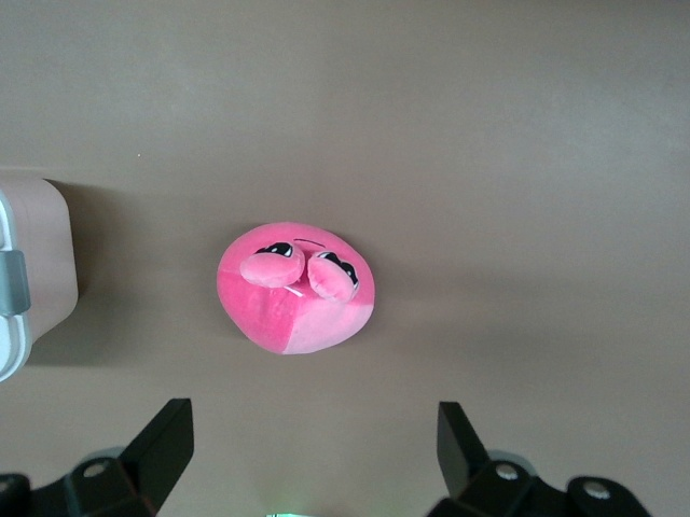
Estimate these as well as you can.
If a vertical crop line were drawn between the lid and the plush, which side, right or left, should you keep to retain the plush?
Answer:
Right
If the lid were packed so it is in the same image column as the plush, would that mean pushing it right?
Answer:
Yes
